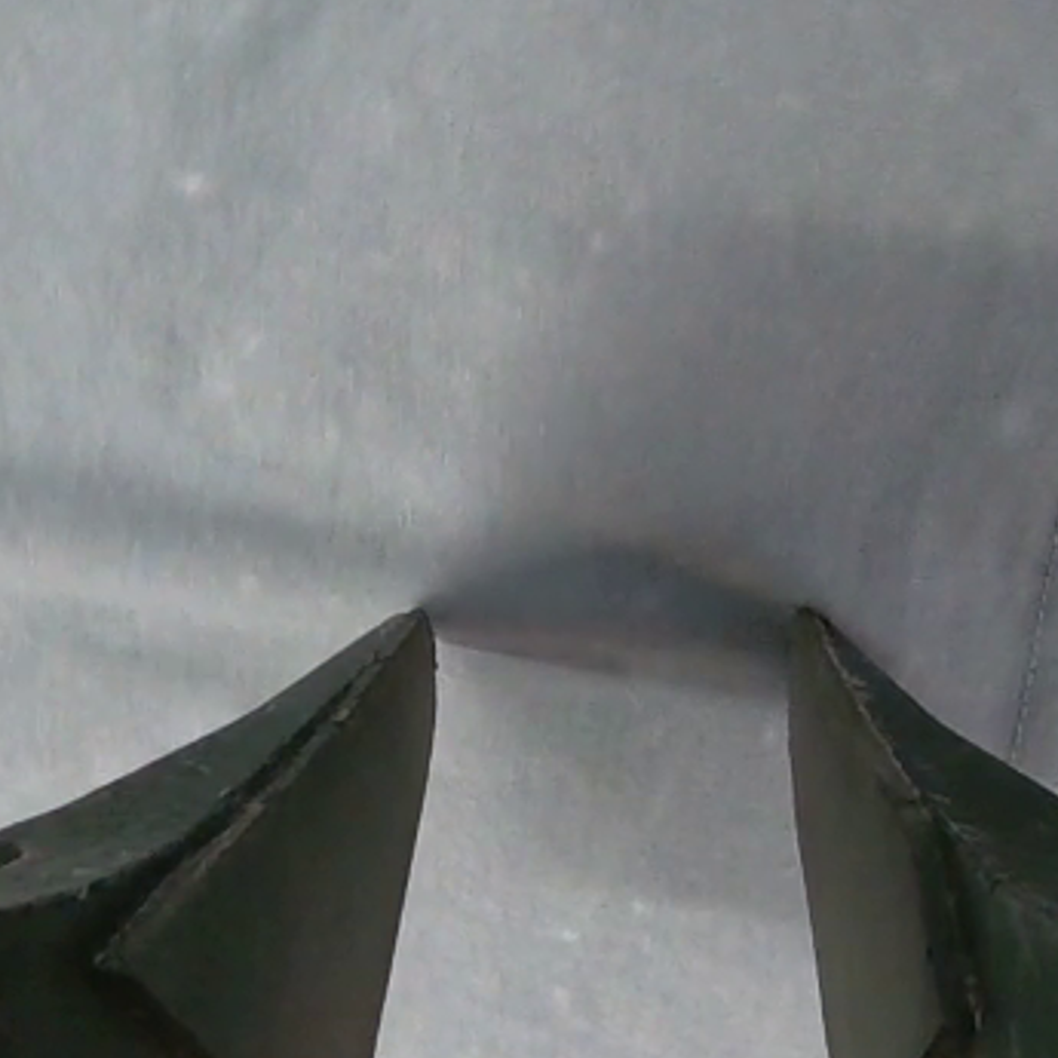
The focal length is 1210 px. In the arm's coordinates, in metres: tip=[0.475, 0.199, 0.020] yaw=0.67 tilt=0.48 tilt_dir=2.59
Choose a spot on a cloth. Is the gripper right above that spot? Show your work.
Cloth: pixel (565, 133)
Going straight down, the gripper lands at: (613, 629)
Error right in the image ≈ -0.004 m
Error up in the image ≈ 0.061 m
Image right, in the arm's axes = (cos(yaw), sin(yaw)) = (cos(0.67), sin(0.67)) = (0.784, 0.621)
Image up, in the arm's axes = (-sin(yaw), cos(yaw)) = (-0.621, 0.784)
Move = error right · image right + error up · image up = -0.004 · (0.784, 0.621) + 0.061 · (-0.621, 0.784) = (-0.041, 0.045) m
New position = tip + move = (0.475, 0.199) + (-0.041, 0.045) = (0.434, 0.244) m
Length of the move = √((-0.041)² + 0.045²) = 0.061 m
Lined up (within 0.02 m)? 0.061 ≥ 0.02, so no
